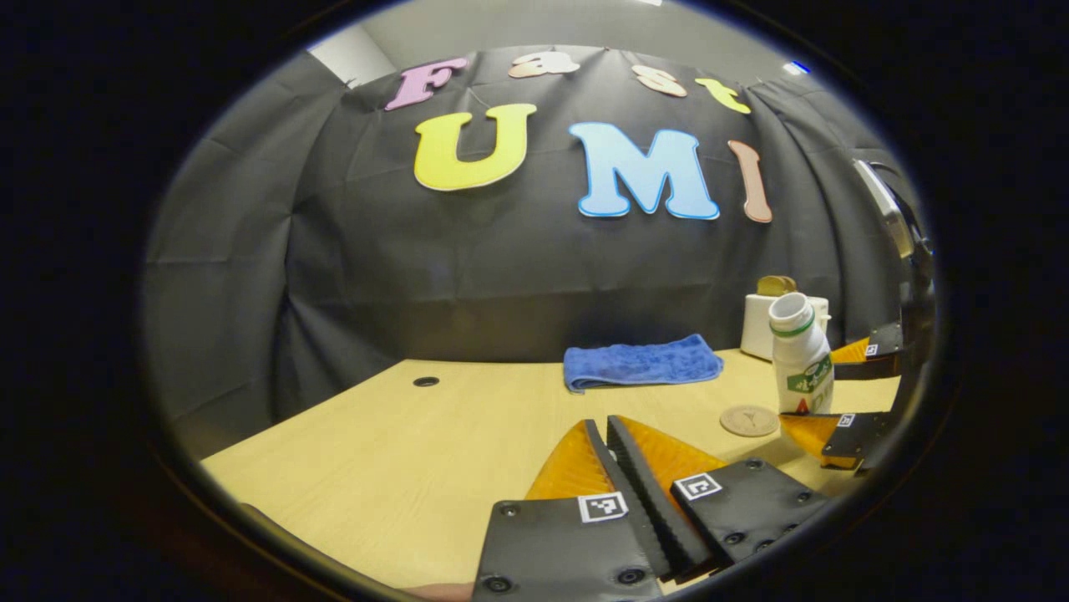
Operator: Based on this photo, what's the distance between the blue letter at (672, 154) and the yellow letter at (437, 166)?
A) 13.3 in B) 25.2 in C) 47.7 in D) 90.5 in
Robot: B) 25.2 in
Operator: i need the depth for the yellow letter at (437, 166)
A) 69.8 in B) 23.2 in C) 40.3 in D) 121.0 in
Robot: B) 23.2 in
